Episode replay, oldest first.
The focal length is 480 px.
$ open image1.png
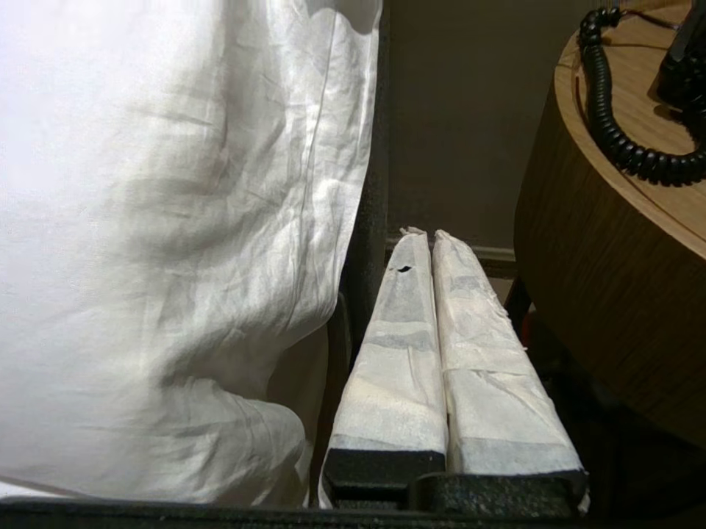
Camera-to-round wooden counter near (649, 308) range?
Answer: approximately 11.0 inches
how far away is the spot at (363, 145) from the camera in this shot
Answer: approximately 12.4 inches
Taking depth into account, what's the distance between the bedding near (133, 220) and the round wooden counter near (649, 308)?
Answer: approximately 11.3 inches
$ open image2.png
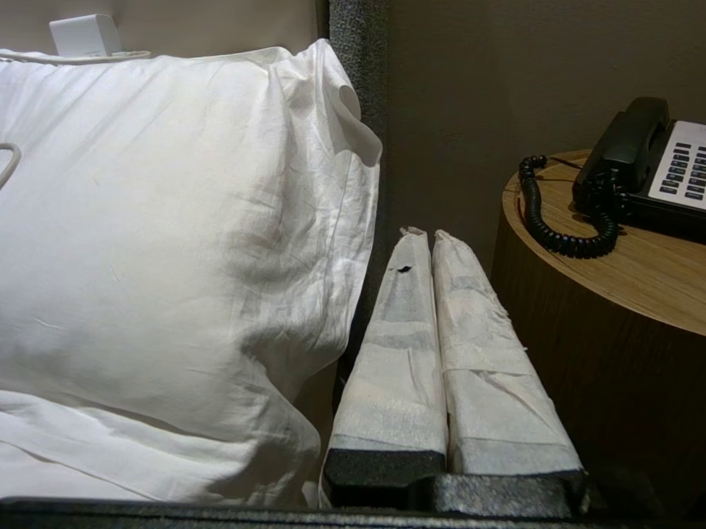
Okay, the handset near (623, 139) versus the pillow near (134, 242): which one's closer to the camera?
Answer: the pillow
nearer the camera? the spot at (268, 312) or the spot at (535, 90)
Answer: the spot at (268, 312)
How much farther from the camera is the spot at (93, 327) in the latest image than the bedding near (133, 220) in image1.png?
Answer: 3.3 inches
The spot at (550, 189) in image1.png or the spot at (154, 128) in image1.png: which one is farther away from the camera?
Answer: the spot at (550, 189) in image1.png
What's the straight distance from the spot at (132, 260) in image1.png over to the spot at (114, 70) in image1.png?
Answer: approximately 3.6 inches
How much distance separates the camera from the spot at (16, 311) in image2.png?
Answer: approximately 11.5 inches
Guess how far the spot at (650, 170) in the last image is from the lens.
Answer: approximately 18.5 inches
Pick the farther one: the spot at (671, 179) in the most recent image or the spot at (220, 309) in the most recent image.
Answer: the spot at (671, 179) in the most recent image
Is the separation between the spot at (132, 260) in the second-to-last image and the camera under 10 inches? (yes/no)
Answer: yes
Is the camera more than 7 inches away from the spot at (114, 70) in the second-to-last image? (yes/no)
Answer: yes
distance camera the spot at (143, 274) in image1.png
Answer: approximately 7.8 inches
